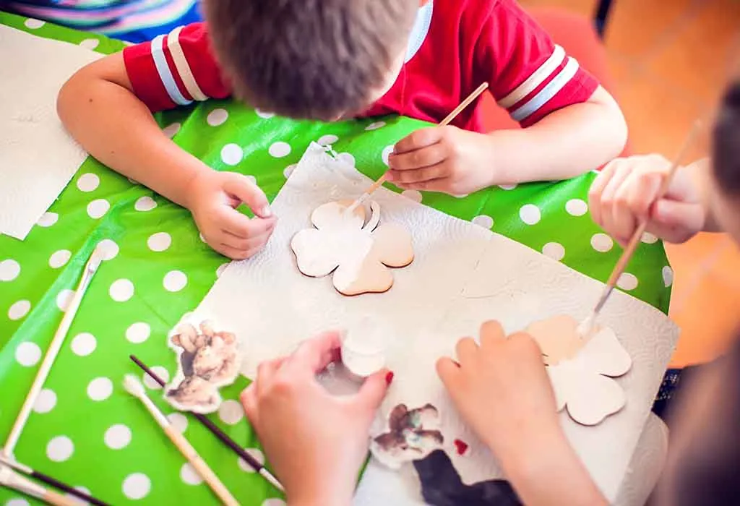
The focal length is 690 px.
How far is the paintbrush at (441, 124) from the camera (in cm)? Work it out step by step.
Edges: (347, 212), (488, 83)
True span parallel to the image plane ≈ 17.1 cm
Span in the image = √((488 − 347)² + (212 − 83)²) = 191 px
Depth = focal length × true span / span in the image = 690 × 17.1 / 191 = 61.8 cm
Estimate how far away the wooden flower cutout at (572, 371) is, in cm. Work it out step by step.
Edges: (552, 316), (598, 424)
True span parallel to the image plane ≈ 9.1 cm
Span in the image = √((598 − 552)² + (424 − 316)²) = 117 px
Depth = focal length × true span / span in the image = 690 × 9.1 / 117 = 53.7 cm
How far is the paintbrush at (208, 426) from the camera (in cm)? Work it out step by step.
Edges: (129, 355), (283, 489)
True span parallel to the image plane ≈ 15.2 cm
Span in the image = √((283 − 129)² + (489 − 355)²) = 204 px
Depth = focal length × true span / span in the image = 690 × 15.2 / 204 = 51.4 cm
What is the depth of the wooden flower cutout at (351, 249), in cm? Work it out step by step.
Edges: (291, 248), (414, 248)
True span parallel to the image plane ≈ 10.7 cm
Span in the image = 414 − 291 = 123 px
Depth = focal length × true span / span in the image = 690 × 10.7 / 123 = 60.0 cm
